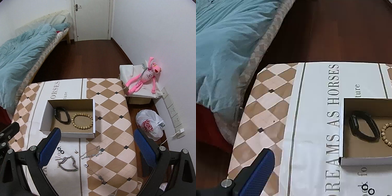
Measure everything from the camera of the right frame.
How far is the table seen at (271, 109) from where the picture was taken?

40.9 centimetres

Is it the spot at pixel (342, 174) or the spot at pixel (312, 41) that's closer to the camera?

the spot at pixel (342, 174)

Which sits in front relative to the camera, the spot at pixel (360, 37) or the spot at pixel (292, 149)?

the spot at pixel (292, 149)

